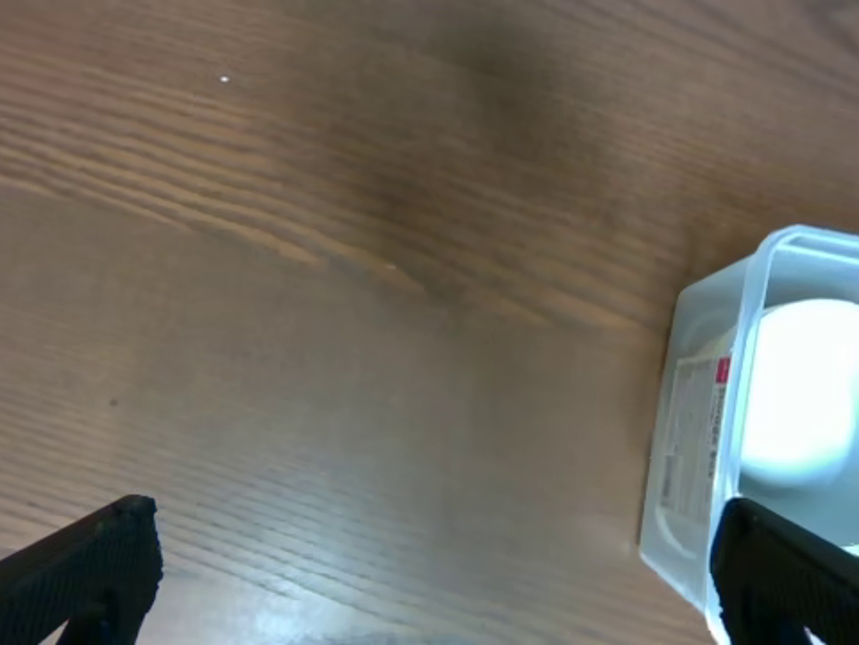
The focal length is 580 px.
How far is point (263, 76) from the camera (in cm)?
34.3
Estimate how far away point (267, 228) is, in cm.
33.3
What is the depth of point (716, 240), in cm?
35.2
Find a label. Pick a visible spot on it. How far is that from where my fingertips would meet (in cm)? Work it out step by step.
Where the fingertips would meet: pixel (423, 529), depth ≈ 9.5 cm
Label: pixel (700, 373), depth ≈ 28.6 cm
Ahead = object depth - fingertip depth = 28.6 - 9.5 = 19.1 cm
Right of the fingertips ≈ 13.5 cm
Down from the fingertips ≈ -0.9 cm
Straight-line distance = √(ahead² + right² + down²) = √(19.1² + 13.5² + (-0.9)²) = 23.4 cm
